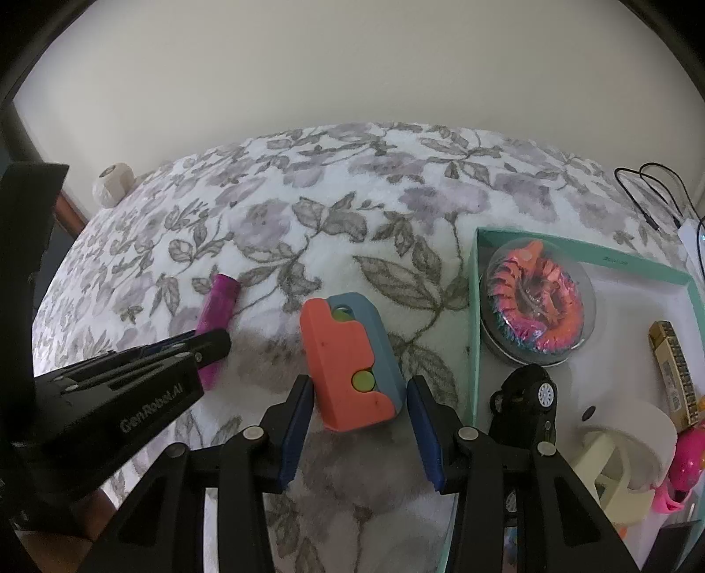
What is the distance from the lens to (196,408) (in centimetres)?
14.6

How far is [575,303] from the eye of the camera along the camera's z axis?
0.11 meters

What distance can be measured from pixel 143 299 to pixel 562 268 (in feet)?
1.12

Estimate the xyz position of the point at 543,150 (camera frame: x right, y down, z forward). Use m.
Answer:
(0.228, -0.196, 0.228)

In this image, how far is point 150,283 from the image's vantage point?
0.22 m

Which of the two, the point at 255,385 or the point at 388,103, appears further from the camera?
the point at 388,103

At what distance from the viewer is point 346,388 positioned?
0.12 m

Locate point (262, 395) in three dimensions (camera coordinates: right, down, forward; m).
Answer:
(-0.055, 0.049, 0.146)

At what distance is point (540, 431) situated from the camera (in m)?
0.08

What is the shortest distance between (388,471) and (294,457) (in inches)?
2.35

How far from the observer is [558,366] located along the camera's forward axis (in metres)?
0.12

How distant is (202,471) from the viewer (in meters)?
0.06

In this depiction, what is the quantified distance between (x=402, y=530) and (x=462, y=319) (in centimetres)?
12.0

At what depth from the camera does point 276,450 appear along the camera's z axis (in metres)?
0.07

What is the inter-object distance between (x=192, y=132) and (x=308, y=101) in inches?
10.72

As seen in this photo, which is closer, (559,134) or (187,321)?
(187,321)

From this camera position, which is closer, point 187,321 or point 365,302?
point 365,302
